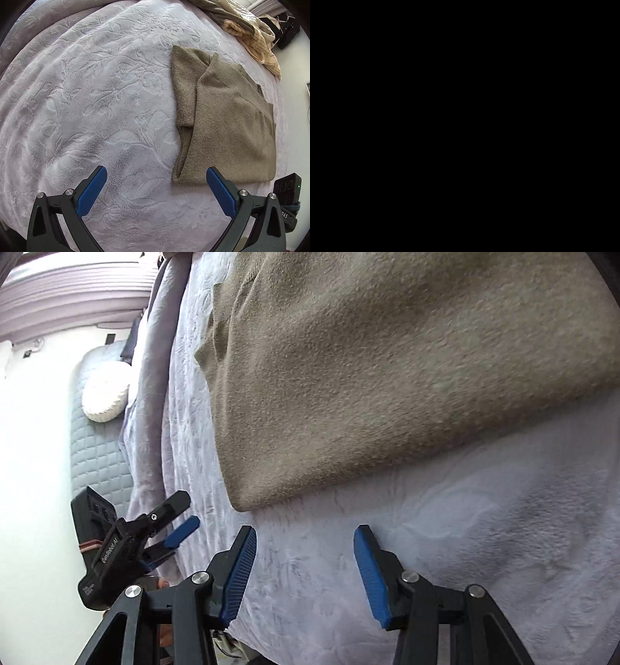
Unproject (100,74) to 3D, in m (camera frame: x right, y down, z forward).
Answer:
(-0.079, -0.083, 0.146)

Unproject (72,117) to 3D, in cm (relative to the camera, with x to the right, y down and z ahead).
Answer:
(-11.0, -2.0, 13.0)

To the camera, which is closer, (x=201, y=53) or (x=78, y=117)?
(x=78, y=117)

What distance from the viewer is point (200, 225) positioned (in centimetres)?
15.8

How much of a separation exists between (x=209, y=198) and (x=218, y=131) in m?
0.12

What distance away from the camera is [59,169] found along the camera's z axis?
11.5cm

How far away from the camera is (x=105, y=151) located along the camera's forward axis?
0.461 feet

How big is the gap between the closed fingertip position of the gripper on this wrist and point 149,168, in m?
0.03

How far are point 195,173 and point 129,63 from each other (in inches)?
7.90

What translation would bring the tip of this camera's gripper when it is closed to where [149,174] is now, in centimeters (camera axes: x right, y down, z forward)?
(-0.9, 2.3, 2.3)

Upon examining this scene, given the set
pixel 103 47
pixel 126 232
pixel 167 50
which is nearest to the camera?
pixel 126 232

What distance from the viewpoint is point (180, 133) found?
0.18 metres

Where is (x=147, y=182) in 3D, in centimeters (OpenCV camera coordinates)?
(-1.1, 6.8, 15.1)

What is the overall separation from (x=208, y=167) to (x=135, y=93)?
6.37 inches

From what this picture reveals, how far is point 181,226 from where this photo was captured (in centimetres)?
14.8

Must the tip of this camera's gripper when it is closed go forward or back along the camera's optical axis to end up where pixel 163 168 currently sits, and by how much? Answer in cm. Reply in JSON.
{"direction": "forward", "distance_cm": 3.0}

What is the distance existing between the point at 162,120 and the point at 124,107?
57 mm

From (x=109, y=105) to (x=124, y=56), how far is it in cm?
8.8

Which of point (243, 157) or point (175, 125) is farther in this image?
point (243, 157)

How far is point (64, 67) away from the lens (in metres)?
0.13

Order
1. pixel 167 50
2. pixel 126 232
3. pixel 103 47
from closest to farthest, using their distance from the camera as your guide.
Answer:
1. pixel 126 232
2. pixel 103 47
3. pixel 167 50

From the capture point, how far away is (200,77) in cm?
19.4

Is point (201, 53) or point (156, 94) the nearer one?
point (156, 94)

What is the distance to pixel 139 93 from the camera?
0.17 meters

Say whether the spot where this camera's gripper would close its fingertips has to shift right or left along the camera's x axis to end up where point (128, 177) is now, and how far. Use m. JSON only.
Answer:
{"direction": "left", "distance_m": 0.035}

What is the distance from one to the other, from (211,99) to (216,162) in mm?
113

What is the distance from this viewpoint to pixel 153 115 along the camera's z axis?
16.8 centimetres
